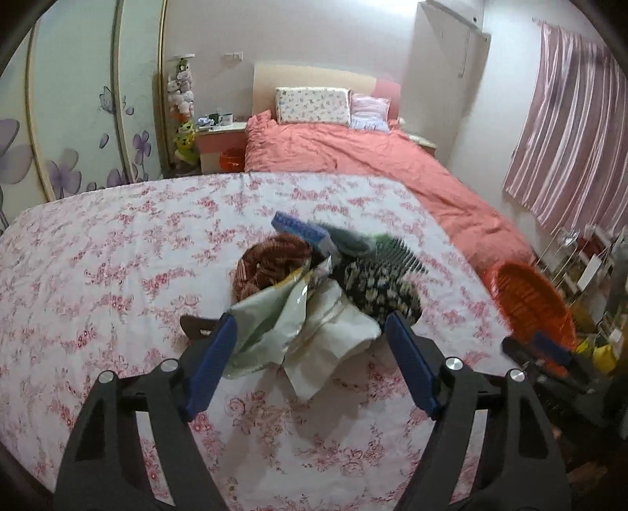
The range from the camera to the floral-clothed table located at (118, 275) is 234 millimetres.
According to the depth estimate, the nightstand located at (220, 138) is 1709 millimetres from the camera.
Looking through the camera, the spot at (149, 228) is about 303 millimetres away.
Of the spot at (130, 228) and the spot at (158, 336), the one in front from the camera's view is the spot at (158, 336).
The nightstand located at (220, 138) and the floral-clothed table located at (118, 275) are 1853 millimetres apart.
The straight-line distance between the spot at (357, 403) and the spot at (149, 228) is 354 millimetres.
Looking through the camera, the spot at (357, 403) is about 178 millimetres away.
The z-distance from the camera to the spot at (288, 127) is 1658 millimetres.
